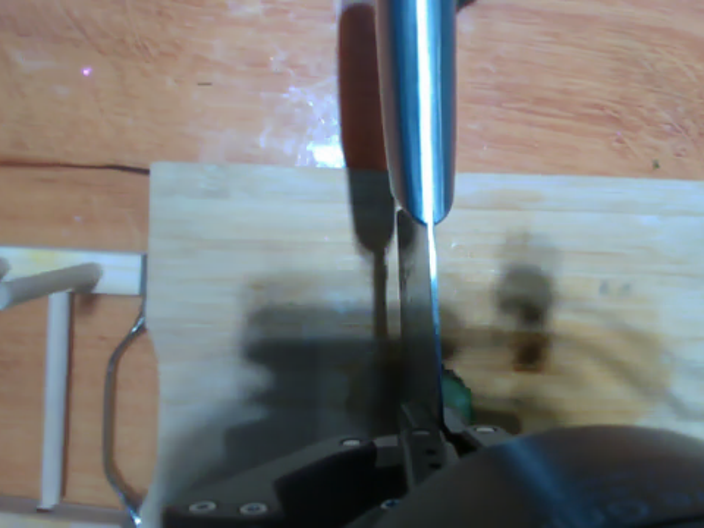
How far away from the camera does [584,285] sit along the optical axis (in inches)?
12.44

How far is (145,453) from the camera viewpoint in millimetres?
320

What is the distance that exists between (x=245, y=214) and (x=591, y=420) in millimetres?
188

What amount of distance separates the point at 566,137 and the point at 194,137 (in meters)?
0.18

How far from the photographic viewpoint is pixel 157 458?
1.004ft

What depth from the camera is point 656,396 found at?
12.58 inches

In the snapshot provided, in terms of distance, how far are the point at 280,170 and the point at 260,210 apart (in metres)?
0.02

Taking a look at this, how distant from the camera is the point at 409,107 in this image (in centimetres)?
18.1

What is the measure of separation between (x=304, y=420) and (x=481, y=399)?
8.4 centimetres

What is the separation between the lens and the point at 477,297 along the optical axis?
313 millimetres

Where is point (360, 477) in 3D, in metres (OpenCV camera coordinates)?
(0.002, 0.043, 0.133)

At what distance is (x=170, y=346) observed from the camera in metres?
0.30

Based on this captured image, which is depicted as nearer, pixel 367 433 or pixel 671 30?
pixel 367 433

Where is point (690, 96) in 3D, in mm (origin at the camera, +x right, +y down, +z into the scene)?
(164, -82, 334)

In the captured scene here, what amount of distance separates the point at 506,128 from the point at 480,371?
11.8 cm

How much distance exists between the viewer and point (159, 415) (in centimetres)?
30.6

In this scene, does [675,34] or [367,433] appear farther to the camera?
[675,34]

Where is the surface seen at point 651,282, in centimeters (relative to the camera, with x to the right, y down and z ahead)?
(13.9, 0.9, 31.8)

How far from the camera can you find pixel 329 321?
309mm

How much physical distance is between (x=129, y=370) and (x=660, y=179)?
0.875 ft
